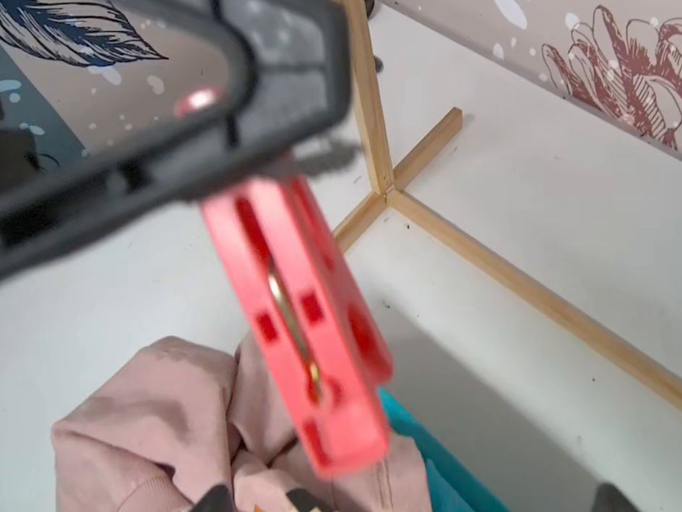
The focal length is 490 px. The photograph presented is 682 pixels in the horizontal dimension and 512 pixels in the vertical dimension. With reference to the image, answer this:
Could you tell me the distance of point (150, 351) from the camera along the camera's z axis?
32.1 centimetres

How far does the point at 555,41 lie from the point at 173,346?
1.779 ft

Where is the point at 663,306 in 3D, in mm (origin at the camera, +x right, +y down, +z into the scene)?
(296, 43, 410)

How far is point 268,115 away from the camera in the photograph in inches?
2.55

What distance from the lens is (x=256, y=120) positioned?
65 mm

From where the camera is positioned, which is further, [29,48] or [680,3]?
[29,48]

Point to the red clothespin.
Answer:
[298,320]

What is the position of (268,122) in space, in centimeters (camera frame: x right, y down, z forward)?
(-0.9, -1.6, 6.5)

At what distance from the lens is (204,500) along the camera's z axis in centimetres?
9.8

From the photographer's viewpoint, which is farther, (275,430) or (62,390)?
(62,390)

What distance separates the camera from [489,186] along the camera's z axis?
0.511 metres

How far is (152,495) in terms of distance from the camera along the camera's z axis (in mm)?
261

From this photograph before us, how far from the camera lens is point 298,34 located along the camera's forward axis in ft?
0.203

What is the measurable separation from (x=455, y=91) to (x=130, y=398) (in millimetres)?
480

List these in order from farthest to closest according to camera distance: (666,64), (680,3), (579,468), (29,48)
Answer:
(29,48), (666,64), (680,3), (579,468)

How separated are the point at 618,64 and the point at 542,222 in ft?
0.718

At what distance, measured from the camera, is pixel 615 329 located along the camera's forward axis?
40.9cm

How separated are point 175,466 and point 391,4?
0.706 metres
